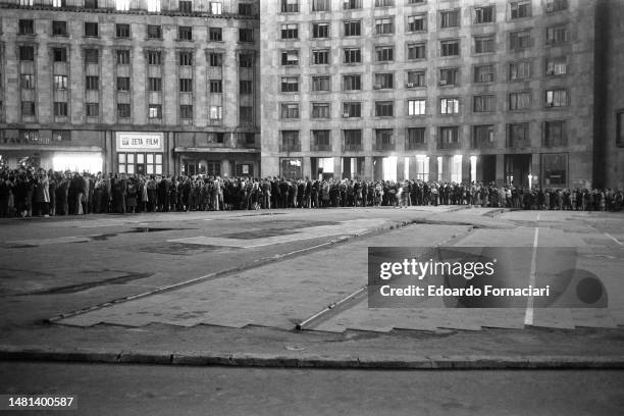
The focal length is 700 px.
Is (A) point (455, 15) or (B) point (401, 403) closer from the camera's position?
(B) point (401, 403)

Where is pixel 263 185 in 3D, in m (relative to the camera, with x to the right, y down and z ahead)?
(-2.65, -1.26, 38.28)

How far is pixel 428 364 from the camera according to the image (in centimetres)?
685

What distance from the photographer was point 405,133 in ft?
231

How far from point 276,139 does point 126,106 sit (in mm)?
15282

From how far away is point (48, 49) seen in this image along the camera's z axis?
221 feet

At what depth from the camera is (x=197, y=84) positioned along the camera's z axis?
70688 millimetres

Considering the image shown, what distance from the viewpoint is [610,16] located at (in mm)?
61938

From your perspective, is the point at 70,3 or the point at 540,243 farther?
the point at 70,3

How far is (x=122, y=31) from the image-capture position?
69.0 m

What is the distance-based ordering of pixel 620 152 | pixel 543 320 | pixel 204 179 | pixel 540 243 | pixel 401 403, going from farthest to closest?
pixel 620 152
pixel 204 179
pixel 540 243
pixel 543 320
pixel 401 403

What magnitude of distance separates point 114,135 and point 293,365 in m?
65.4

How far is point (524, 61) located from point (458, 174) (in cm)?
1227

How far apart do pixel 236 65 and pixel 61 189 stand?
150ft

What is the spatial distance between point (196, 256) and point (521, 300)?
293 inches

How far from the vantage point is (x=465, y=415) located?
5.46 m

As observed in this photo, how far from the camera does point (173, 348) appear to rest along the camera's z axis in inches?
288

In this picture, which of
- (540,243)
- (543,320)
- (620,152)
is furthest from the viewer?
(620,152)

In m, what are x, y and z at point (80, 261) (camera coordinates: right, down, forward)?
(-4.73, 1.09, 14.25)

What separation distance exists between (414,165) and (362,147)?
567 centimetres

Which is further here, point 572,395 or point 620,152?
point 620,152

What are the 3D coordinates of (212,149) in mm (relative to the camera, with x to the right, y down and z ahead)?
(-9986, -5889, 70250)

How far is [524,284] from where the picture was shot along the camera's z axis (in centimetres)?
1181
